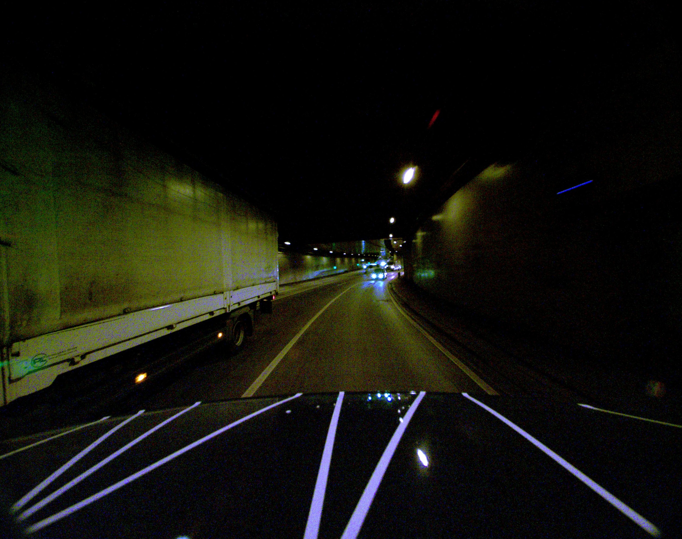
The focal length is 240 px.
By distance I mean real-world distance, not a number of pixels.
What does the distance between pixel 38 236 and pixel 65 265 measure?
0.23 meters

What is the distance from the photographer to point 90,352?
1.88 m

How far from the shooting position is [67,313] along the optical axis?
1.73 m

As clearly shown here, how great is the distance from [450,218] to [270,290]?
23.3ft

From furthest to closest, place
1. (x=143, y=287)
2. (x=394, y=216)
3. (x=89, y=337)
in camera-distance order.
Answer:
(x=394, y=216), (x=143, y=287), (x=89, y=337)

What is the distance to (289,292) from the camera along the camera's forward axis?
18.7m

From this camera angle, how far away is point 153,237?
249 cm

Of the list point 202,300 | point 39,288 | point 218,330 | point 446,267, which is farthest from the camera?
point 446,267

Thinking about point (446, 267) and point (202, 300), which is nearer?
point (202, 300)

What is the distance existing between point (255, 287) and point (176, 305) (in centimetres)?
228

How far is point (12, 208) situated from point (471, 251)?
27.1ft

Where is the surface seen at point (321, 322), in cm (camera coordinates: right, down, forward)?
(-68, 163, 786)

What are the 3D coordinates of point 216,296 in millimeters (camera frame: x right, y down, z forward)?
(-1897, 361, 3597)

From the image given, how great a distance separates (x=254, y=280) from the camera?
16.5ft

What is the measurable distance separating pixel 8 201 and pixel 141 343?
56.2 inches

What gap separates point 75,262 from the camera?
178 centimetres

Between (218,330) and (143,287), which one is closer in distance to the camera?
(143,287)

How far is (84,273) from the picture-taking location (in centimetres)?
184

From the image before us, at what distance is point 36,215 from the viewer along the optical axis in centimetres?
157

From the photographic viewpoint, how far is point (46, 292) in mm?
1614

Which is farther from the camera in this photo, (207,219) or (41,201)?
(207,219)

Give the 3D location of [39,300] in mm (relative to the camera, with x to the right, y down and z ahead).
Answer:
(-1992, 183, 1576)

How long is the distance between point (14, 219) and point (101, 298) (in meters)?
0.74
